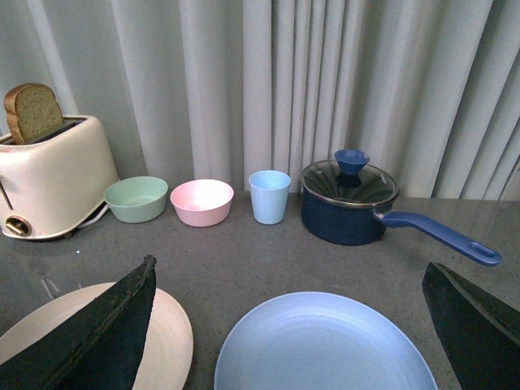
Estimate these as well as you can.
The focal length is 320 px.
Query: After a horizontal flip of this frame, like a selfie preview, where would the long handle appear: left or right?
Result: left
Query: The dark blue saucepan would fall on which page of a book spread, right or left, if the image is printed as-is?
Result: right
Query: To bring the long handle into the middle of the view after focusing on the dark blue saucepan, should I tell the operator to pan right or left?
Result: right
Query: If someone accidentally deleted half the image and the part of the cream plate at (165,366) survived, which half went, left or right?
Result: right
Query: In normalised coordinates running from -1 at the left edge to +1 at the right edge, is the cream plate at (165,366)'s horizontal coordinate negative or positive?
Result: negative
